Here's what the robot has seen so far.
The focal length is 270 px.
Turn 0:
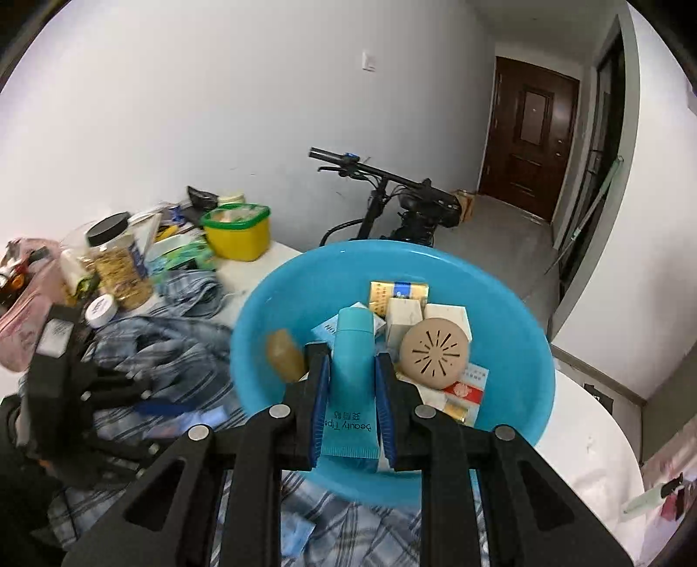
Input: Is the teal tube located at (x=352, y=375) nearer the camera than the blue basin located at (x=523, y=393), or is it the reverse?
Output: Going with the teal tube.
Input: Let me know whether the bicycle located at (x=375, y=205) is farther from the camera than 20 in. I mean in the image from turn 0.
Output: Yes
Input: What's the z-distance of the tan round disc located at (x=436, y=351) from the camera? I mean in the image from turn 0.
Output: The camera is 11.1 in from the tan round disc located at (x=436, y=351).
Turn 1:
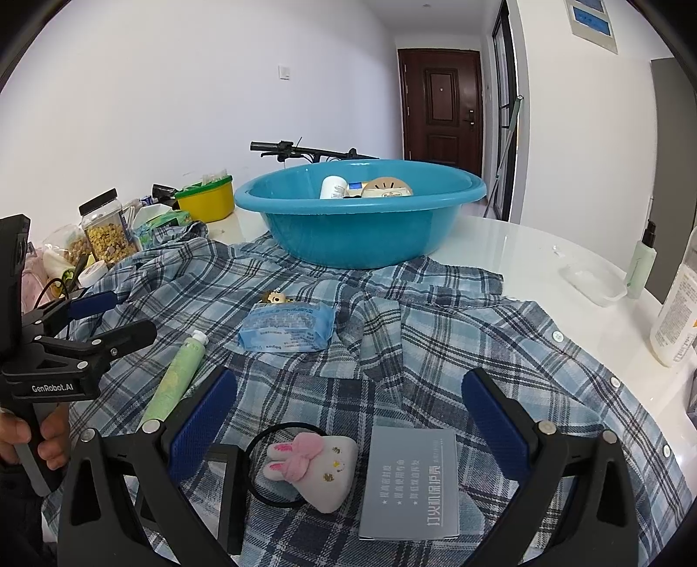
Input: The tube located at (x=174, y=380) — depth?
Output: It's roughly 6.7 in from the lens.
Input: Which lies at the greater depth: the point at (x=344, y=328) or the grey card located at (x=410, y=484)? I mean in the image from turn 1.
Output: The point at (x=344, y=328) is farther.
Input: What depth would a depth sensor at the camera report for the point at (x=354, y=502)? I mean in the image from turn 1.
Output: Roughly 4.3 in from the viewpoint.
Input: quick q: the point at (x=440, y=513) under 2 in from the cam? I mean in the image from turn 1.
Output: No
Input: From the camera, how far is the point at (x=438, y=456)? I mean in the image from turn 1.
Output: 4.5 in, roughly.
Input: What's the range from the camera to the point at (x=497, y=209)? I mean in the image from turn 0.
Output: It's roughly 121.0 in from the lens.
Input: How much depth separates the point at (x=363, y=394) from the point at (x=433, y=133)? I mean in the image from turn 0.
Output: Roughly 61.0 in.
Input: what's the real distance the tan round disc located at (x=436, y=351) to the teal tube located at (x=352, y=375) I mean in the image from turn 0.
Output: roughly 7.8 in
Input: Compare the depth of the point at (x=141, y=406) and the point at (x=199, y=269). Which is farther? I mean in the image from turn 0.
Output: I think the point at (x=199, y=269).
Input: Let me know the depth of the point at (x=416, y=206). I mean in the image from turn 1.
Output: Around 8.4 in.
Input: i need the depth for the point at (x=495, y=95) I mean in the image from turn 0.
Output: It's about 97.9 in away.
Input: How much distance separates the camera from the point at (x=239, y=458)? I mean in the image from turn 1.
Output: It's roughly 4.9 in from the lens.
